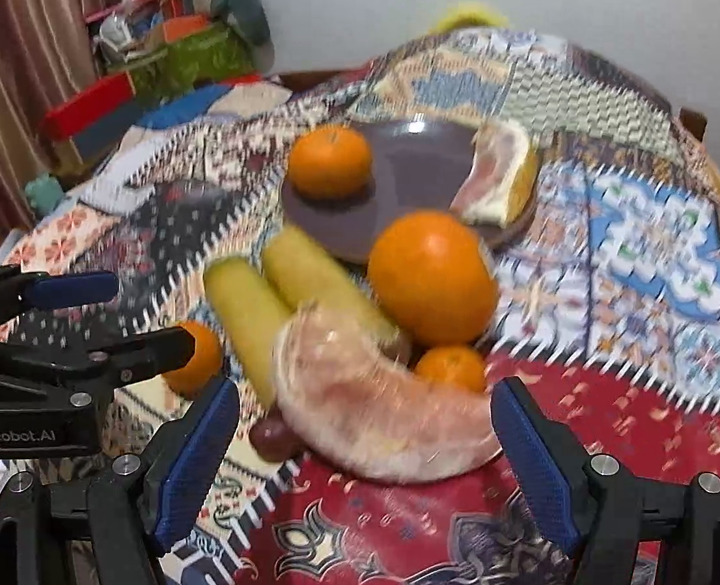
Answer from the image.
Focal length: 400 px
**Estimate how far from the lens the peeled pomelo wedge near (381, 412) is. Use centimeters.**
about 15.1 centimeters

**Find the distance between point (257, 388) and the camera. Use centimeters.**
about 17.7 centimeters

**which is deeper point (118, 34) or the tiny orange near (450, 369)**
point (118, 34)

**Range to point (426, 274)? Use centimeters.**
about 17.1 centimeters

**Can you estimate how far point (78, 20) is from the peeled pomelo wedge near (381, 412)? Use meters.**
about 2.085 meters

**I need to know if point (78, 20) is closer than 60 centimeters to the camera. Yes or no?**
no

